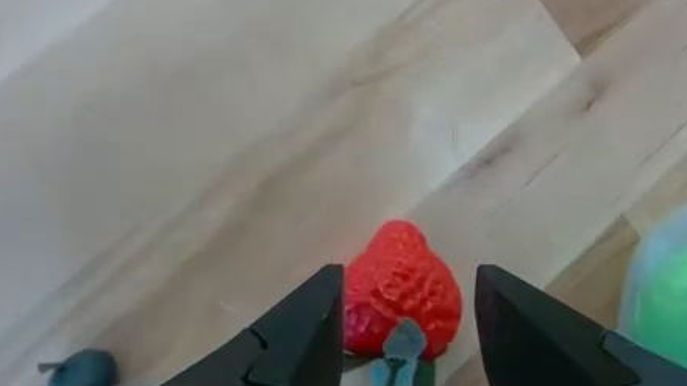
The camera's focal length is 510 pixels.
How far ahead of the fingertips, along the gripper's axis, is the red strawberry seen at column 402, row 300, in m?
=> 0.010 m
